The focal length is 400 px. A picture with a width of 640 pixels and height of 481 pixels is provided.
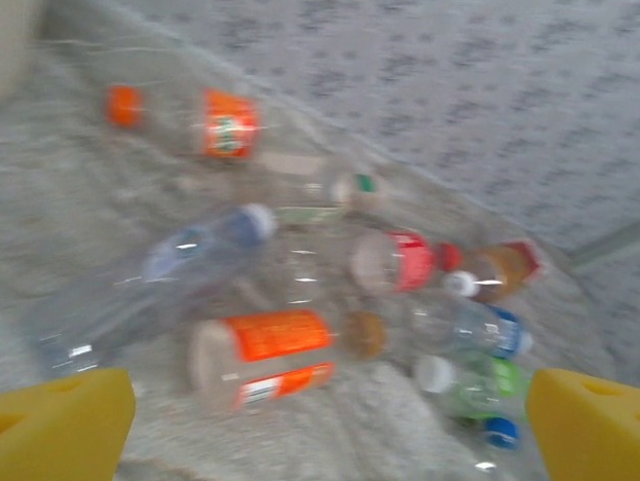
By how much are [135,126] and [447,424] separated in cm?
39.7

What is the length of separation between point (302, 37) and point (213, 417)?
1.279ft

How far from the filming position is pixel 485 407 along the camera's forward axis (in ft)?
1.211

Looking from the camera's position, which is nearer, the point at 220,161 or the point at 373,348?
the point at 373,348

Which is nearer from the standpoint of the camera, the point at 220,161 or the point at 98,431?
the point at 98,431

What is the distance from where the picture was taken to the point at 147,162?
0.334 metres

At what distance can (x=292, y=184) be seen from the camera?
1.363 feet

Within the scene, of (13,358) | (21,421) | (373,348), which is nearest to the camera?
(21,421)

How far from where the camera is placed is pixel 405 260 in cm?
37.5

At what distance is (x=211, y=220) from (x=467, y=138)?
0.409 m

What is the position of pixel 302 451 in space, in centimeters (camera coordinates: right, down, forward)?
(-1.3, 15.6, 29.6)

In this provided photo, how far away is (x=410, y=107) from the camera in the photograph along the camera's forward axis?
52.5cm

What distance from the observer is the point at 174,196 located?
334 millimetres

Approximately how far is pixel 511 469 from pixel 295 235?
33.1 centimetres

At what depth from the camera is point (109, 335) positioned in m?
0.258

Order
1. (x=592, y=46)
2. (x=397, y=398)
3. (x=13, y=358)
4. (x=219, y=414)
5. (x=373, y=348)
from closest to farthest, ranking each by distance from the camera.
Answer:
(x=13, y=358), (x=219, y=414), (x=373, y=348), (x=397, y=398), (x=592, y=46)

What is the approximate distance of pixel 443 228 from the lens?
1.839 feet

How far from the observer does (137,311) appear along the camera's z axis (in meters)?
0.275

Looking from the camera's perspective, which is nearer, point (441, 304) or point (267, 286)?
point (267, 286)

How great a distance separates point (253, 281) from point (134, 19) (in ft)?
1.017

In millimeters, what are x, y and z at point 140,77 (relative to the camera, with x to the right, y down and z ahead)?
(-167, -151, 372)

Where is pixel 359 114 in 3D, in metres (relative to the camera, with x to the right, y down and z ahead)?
(0.052, -0.167, 0.534)

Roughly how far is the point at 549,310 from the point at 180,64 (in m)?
0.624
